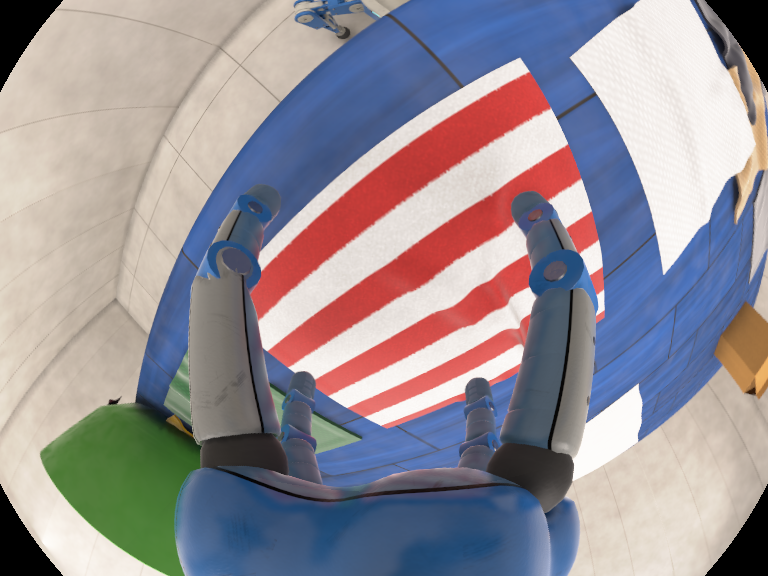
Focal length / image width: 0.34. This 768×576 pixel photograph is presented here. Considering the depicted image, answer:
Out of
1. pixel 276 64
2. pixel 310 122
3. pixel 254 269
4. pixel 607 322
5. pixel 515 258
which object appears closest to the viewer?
pixel 254 269

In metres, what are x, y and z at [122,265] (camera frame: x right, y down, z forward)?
(-1.651, -0.142, 1.040)

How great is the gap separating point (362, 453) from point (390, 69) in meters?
0.401

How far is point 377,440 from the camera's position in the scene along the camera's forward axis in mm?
282

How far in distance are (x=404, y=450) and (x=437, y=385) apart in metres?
0.148

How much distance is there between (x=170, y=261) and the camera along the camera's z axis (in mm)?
1012

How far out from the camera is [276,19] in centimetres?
50.1

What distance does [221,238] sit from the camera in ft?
0.217

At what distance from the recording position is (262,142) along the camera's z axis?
0.414 ft

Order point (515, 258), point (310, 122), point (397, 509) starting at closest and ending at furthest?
point (397, 509)
point (310, 122)
point (515, 258)

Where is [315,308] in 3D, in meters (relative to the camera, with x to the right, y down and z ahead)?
(-0.050, 0.015, 0.183)

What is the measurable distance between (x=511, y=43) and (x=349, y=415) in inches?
13.40

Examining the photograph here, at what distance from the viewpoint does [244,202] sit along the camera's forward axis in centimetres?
8.3

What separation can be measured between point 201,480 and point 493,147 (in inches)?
6.75

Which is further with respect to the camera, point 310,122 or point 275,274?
point 275,274

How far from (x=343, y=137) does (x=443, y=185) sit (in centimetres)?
6.2

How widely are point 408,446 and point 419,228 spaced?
0.275 metres

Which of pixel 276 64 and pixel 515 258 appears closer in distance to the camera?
pixel 515 258

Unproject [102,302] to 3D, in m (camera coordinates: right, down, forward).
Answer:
(-1.917, 0.099, 1.014)

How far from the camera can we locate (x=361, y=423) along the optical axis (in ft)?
0.859

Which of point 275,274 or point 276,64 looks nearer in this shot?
point 275,274

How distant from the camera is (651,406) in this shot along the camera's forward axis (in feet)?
0.924

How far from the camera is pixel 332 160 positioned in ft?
0.434
